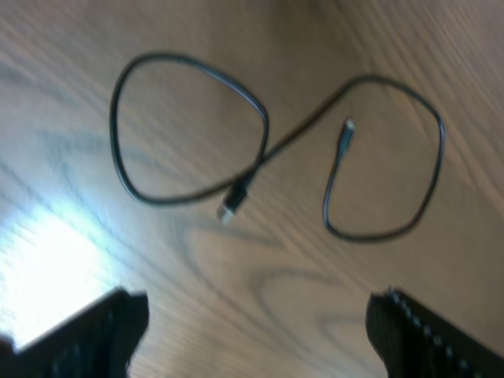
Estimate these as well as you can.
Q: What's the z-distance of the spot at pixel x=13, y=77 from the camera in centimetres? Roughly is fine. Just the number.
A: 24
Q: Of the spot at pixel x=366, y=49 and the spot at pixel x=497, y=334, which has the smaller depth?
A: spot at pixel x=366, y=49
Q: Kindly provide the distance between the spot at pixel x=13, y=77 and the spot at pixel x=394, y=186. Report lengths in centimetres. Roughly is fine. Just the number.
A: 35
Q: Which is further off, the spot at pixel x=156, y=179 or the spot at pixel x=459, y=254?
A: spot at pixel x=459, y=254
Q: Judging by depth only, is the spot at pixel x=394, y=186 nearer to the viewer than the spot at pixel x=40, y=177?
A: No
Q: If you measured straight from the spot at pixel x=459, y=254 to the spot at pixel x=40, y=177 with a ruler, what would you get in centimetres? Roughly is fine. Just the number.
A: 45
